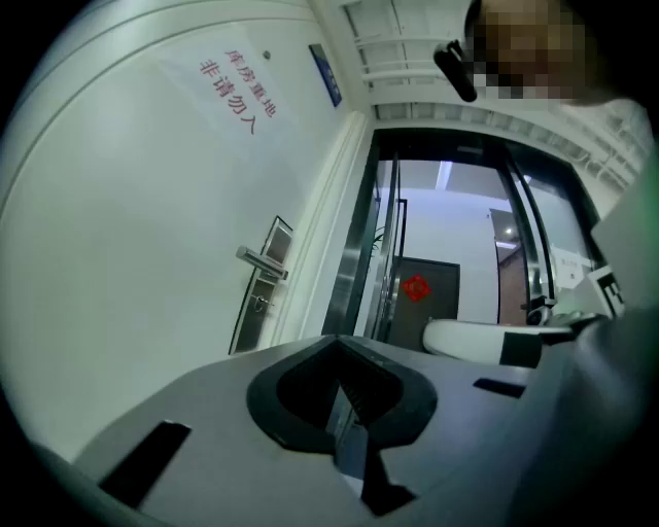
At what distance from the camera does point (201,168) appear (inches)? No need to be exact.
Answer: 7 inches
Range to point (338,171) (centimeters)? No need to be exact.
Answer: 52 centimeters
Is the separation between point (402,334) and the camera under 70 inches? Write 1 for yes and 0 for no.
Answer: 0
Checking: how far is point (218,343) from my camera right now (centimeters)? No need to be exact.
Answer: 24 centimeters
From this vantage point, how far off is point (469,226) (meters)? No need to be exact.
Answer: 2.89 meters
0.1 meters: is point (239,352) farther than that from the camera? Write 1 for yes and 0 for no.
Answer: 1
